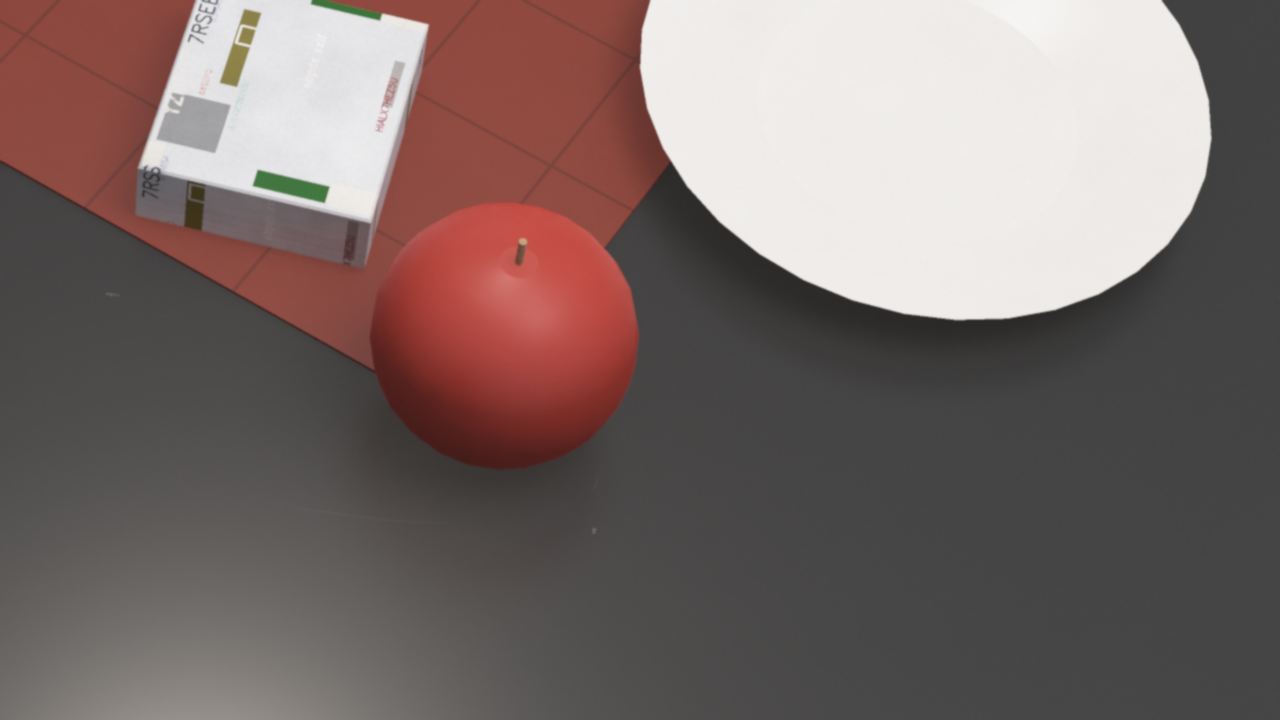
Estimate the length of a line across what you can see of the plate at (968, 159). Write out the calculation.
Real size ≈ 18.2 cm
Edge pixels: (671, 159), (1207, 159)
Size in pixels = 1207 − 671 = 536 px
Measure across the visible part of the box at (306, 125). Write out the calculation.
Real size ≈ 7.7 cm
Edge pixels: (164, 92), (399, 147)
Size in pixels = √((399 − 164)² + (147 − 92)²) = 241 px
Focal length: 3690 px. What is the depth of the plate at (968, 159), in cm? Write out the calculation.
Depth = focal length × real size ÷ size in pixels = 3690 × 18.2 ÷ 536 = 125.3 cm
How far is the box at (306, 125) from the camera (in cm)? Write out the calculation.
Depth = focal length × real size ÷ size in pixels = 3690 × 7.7 ÷ 241 = 117.9 cm
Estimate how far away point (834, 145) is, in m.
1.232
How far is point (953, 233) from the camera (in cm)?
121.8
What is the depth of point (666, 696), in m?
1.105
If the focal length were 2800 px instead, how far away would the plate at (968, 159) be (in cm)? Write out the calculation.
Depth = focal length × real size ÷ size in pixels = 2800 × 18.2 ÷ 536 = 95.1 cm
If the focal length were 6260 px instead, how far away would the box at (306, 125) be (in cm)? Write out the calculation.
Depth = focal length × real size ÷ size in pixels = 6260 × 7.7 ÷ 241 = 200.0 cm
